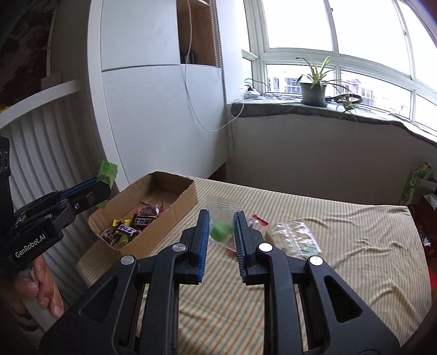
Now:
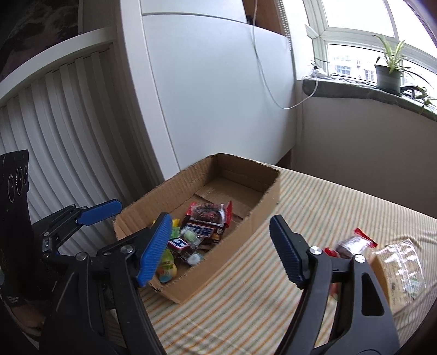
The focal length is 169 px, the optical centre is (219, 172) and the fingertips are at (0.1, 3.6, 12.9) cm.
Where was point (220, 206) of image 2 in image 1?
[155, 206]
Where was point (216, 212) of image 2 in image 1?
[153, 210]
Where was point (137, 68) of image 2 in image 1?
[98, 113]
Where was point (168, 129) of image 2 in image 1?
[120, 158]
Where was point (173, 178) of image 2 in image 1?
[125, 190]
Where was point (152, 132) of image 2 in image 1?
[110, 160]
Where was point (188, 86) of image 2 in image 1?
[133, 125]
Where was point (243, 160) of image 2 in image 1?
[171, 175]
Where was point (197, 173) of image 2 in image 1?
[141, 186]
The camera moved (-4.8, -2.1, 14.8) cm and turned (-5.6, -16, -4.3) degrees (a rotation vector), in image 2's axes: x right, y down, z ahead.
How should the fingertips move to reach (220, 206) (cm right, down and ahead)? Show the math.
In image 1: (155, 206)
Lens distortion: small
Corrected for the turn = (155, 206) rotated by (5.6, 16, 4.3) degrees = (204, 185)
Disparity in y = 185 - 206 = -21 px
Pixels from centre = 185 - 172 = 13 px
Depth = (focal length * move down - pixels from centre * move ahead) / disparity = (169 * (-2.1) - 13 * 14.8) / (-21) = (-354.9 - 192.4) / (-21) = -547.3 / (-21) = 26.1 cm
Right of the camera = (x - centre x) * depth / focal length = (220 - 219) * 26.1 / 169 = 0.2 cm
Down from the camera = (y - centre y) * depth / focal length = (206 - 172) * 26.1 / 169 = 5.3 cm
Offset = (right, down, depth) - fingertips = (0.2, 5.3, 26.1) - (0.1, 3.6, 12.9) = (0.1, 1.7, 13.2) cm
Between the fingers? no
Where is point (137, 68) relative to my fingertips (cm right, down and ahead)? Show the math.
In image 1: (98, 113)
Lens distortion: too large to triangulate
Estimated depth ~ 20.2 cm
Right of the camera ~ -12.8 cm
Down from the camera ~ -16.2 cm
Offset = (right, down, depth) - fingertips = (-12.8, -16.2, 20.2) - (0.1, 3.6, 12.9) = (-12.9, -19.8, 7.3) cm
Between the fingers? no
